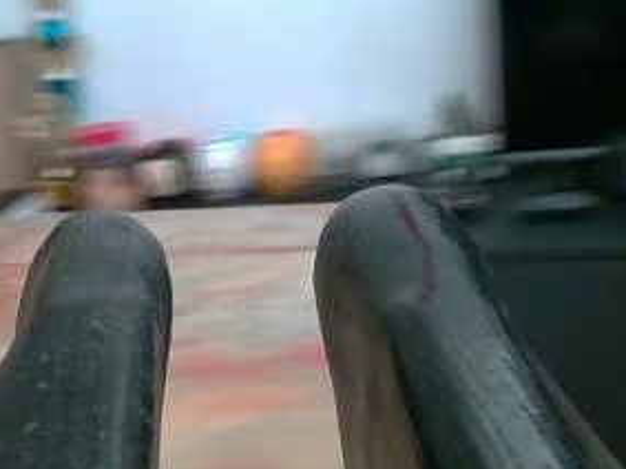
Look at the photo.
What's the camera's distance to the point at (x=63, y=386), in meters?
around 0.066 m
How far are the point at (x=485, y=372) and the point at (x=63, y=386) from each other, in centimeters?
around 3.1 cm
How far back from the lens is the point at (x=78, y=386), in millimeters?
around 66 mm
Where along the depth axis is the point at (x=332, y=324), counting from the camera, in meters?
around 0.098 m
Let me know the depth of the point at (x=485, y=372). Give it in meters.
around 0.069 m
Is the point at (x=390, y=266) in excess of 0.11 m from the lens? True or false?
false
